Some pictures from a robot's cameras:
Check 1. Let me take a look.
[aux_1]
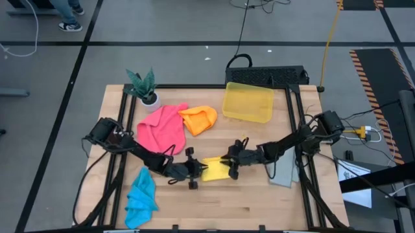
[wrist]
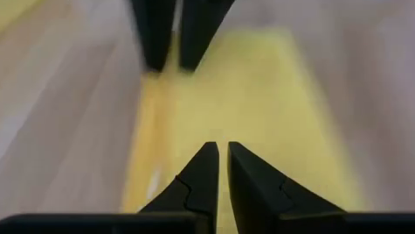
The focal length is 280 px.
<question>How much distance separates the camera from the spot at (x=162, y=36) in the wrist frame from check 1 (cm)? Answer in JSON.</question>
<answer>{"answer_cm": 16.7}</answer>
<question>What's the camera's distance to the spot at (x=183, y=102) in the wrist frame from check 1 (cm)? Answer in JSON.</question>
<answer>{"answer_cm": 18.8}</answer>
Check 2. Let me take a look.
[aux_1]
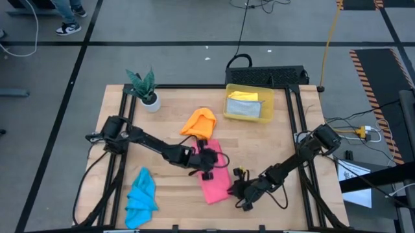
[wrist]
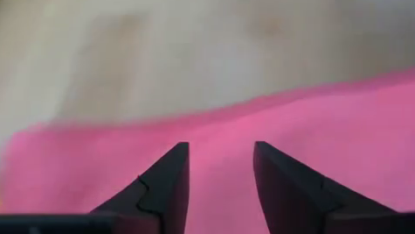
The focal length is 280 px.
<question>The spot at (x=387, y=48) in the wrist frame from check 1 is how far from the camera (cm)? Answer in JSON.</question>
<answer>{"answer_cm": 20.4}</answer>
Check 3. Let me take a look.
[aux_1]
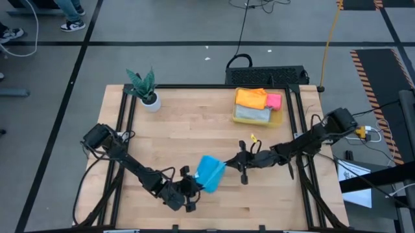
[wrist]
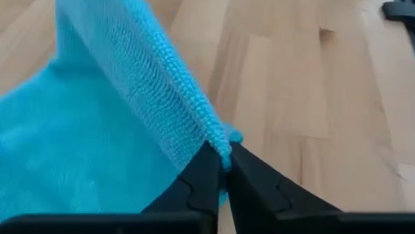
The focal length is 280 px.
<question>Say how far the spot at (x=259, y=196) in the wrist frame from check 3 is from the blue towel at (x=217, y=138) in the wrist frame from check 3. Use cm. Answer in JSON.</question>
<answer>{"answer_cm": 3.6}</answer>
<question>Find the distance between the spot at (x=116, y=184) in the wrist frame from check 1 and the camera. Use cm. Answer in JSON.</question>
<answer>{"answer_cm": 16.5}</answer>
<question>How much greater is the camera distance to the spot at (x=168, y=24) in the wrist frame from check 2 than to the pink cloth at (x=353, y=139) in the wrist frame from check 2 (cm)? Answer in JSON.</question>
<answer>{"answer_cm": 5.1}</answer>
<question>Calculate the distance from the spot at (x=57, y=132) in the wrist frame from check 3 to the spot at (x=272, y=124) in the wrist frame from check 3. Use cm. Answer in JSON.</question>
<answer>{"answer_cm": 14.8}</answer>
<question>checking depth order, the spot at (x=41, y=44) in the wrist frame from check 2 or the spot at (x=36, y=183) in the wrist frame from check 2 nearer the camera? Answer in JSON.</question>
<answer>{"answer": "spot at (x=36, y=183) in the wrist frame from check 2"}</answer>
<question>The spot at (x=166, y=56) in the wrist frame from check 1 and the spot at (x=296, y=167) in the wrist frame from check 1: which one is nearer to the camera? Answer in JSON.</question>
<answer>{"answer": "spot at (x=296, y=167) in the wrist frame from check 1"}</answer>
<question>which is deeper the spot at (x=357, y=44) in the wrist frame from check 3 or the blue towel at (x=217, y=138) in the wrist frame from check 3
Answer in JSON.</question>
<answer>{"answer": "spot at (x=357, y=44) in the wrist frame from check 3"}</answer>
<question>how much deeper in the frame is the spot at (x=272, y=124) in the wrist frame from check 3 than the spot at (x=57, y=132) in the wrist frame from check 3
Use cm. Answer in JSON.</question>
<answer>{"answer_cm": 2.8}</answer>
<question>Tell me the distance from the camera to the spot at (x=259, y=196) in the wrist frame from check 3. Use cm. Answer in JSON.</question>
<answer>{"answer_cm": 6.7}</answer>
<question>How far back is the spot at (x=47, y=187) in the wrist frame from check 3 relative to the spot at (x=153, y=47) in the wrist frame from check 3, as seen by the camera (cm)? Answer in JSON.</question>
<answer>{"answer_cm": 4.5}</answer>
